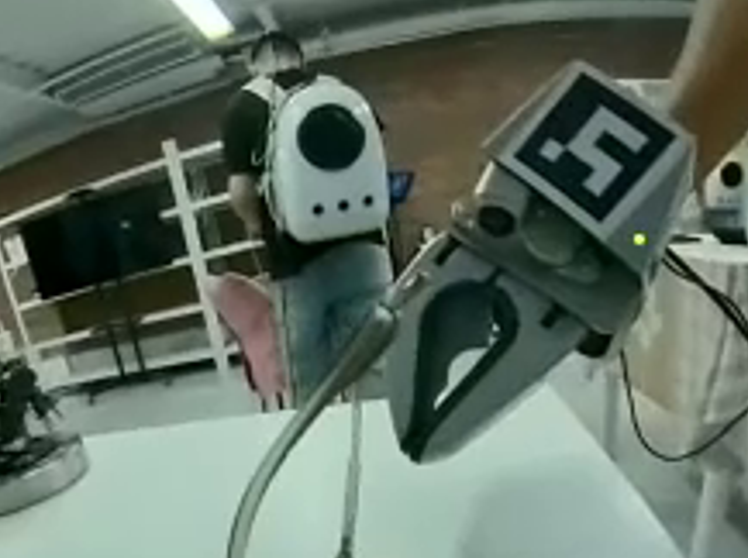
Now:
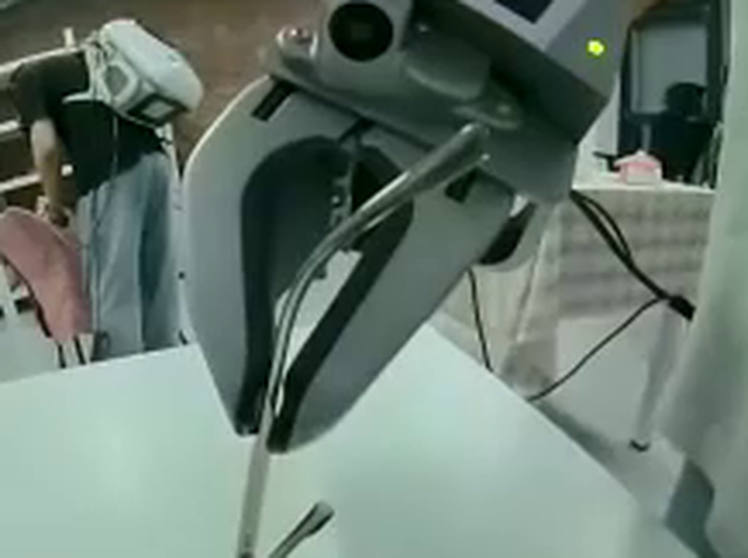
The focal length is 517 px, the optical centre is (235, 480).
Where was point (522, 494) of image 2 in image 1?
[573, 529]
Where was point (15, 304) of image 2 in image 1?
[227, 359]
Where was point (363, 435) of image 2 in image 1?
[465, 479]
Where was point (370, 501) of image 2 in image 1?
[451, 522]
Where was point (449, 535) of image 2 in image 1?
[500, 549]
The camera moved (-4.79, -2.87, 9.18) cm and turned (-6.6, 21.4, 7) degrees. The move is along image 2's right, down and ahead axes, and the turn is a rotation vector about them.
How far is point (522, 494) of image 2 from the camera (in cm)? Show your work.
In image 1: (573, 529)
Lens distortion: too large to triangulate
Depth ≈ 21.4 cm
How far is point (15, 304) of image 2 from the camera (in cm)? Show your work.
In image 1: (227, 359)
Lens distortion: too large to triangulate
Depth ≈ 371.5 cm
